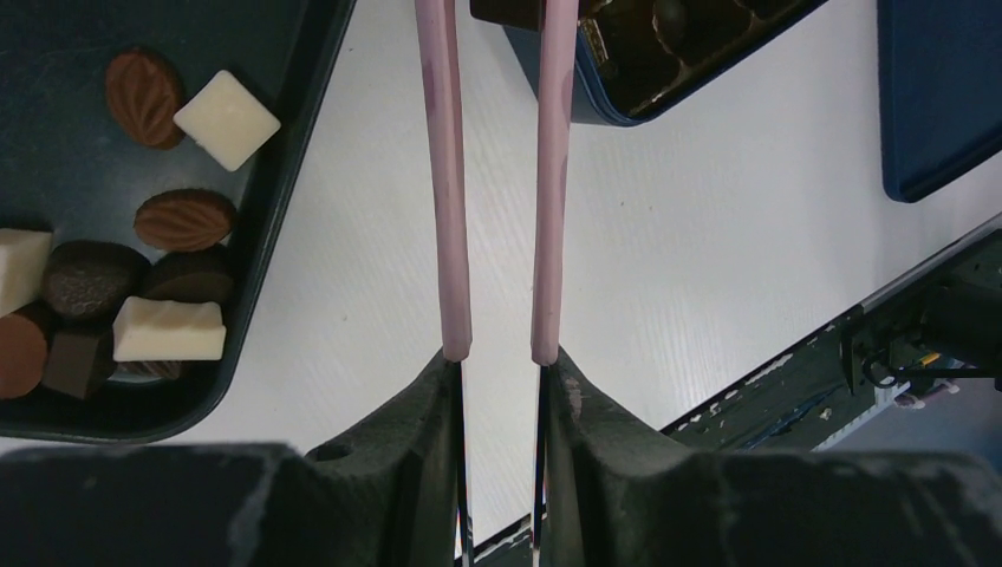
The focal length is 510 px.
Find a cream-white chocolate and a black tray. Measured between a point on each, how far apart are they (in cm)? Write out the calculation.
Cream-white chocolate: at (164, 330), depth ≈ 19.1 cm
Black tray: at (82, 176), depth ≈ 19.4 cm
Difference across the image ≈ 6.7 cm
Depth difference = 19.4 - 19.1 = 0.3 cm
Total distance = sqrt(difference across the image^2 + depth difference^2) = sqrt(6.7^2 + 0.3^2) = 6.7 cm
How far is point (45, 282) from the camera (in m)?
0.19
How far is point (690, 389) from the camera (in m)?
0.36
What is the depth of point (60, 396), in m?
0.20
